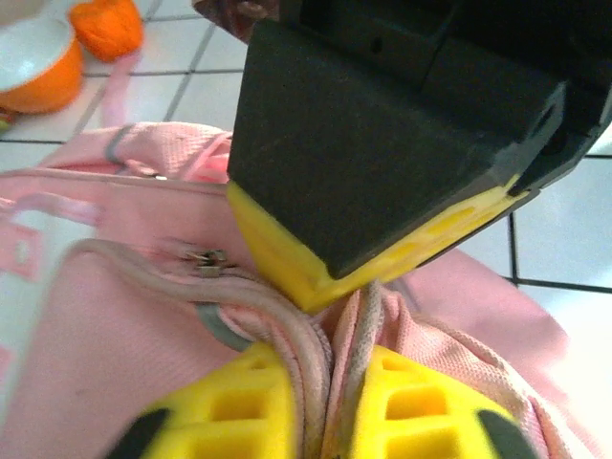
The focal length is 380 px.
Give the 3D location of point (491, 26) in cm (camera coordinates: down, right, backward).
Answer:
(-3.3, 3.0, -6.0)

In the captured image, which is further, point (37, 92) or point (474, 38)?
point (37, 92)

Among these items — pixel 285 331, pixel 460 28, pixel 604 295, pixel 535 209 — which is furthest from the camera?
pixel 535 209

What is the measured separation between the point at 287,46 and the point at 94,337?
131 millimetres

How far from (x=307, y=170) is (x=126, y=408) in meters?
0.111

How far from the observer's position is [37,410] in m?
0.146

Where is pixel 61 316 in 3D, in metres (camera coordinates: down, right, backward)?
(0.035, -0.101, -0.155)

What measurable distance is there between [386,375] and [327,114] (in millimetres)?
52

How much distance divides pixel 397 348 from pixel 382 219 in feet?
0.154

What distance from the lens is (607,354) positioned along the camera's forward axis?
0.665 ft

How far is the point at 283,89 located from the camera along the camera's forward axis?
0.073m

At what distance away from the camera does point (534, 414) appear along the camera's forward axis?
0.278ft

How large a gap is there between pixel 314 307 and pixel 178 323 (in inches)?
2.53

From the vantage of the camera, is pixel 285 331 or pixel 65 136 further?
pixel 65 136

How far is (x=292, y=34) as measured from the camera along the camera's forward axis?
7.2 cm

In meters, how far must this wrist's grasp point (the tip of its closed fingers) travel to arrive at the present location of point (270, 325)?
0.015

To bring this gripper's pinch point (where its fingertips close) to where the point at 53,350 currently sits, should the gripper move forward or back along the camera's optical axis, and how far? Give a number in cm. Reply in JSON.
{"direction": "forward", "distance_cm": 5.8}

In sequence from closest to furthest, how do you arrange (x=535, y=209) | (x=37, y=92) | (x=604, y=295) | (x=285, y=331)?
(x=285, y=331) < (x=604, y=295) < (x=535, y=209) < (x=37, y=92)

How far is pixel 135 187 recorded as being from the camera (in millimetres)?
176

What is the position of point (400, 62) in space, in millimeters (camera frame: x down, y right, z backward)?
(-29, 16, -65)

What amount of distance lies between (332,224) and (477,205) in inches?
1.14

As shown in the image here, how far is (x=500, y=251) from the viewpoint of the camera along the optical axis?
0.241 meters

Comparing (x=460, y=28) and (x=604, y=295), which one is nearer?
(x=460, y=28)

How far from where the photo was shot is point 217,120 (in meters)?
0.353

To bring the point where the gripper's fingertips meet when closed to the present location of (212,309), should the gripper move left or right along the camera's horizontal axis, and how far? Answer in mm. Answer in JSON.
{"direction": "left", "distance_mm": 29}

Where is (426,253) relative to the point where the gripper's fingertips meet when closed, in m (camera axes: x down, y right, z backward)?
(-0.028, 0.031, -0.006)

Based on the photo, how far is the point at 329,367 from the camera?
8.0 cm
